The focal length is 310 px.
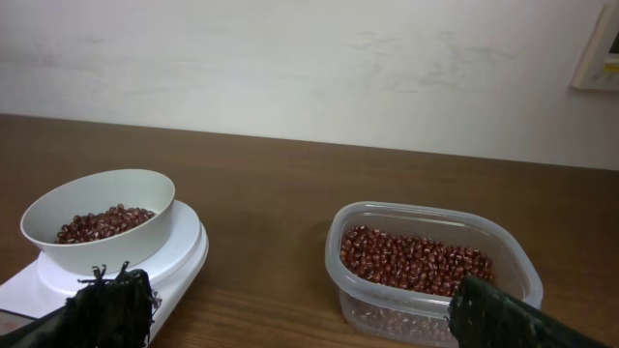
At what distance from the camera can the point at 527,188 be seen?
49.7 centimetres

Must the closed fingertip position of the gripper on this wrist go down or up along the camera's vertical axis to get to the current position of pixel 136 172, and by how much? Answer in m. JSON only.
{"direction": "up", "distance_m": 0.036}

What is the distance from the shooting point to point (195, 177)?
50.0cm

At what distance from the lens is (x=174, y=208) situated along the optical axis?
0.35 metres

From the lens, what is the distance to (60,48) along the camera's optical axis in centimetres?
64.1

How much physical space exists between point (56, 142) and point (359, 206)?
0.62m

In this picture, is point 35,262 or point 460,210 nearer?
point 35,262

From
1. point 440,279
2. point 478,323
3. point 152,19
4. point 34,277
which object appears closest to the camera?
point 478,323

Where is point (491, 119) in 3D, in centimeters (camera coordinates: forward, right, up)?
(55.6, 33.0, 9.6)

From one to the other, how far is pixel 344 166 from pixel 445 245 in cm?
26.4

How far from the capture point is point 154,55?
2.010 ft

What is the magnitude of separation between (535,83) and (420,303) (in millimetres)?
490

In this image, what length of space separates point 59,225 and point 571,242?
1.864ft

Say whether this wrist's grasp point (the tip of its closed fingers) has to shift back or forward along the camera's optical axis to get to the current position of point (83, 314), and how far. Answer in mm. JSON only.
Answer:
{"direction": "back", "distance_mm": 28}

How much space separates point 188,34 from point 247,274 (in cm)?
47.2

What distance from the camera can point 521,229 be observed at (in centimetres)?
40.4

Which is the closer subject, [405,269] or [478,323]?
[478,323]

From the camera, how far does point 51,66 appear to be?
2.177 feet

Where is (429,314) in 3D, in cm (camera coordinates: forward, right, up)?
(21.5, 8.5, -9.8)

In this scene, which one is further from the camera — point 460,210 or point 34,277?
point 460,210

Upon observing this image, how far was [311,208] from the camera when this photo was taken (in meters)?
0.43

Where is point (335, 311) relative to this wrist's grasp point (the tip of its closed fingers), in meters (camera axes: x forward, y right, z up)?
(0.195, 0.026, -0.093)

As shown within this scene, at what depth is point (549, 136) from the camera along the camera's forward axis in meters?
0.55

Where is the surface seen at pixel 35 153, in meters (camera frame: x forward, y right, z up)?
(0.562, -0.491, 0.037)

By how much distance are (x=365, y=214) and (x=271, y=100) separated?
1.234 ft

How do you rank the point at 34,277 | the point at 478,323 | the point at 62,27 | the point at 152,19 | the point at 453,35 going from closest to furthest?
the point at 478,323 < the point at 34,277 < the point at 453,35 < the point at 152,19 < the point at 62,27

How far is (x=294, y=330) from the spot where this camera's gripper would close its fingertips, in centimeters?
20.4
